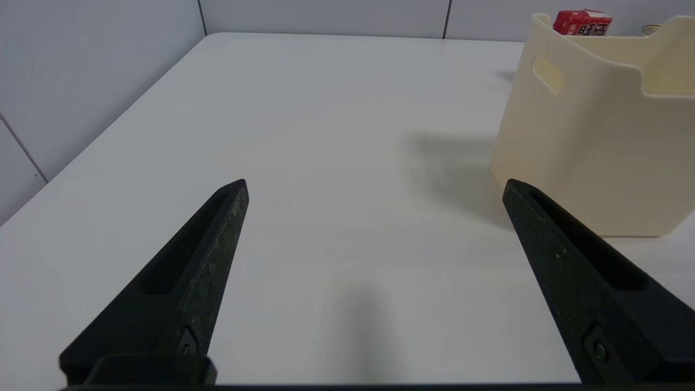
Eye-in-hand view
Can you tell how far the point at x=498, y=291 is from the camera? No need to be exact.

Looks like 21 cm.

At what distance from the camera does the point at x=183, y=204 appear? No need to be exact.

27 cm from the camera.

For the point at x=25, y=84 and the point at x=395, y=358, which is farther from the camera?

It's the point at x=25, y=84.

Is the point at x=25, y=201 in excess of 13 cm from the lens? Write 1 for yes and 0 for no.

1

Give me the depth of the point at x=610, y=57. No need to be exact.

Somewhere near 26 cm.

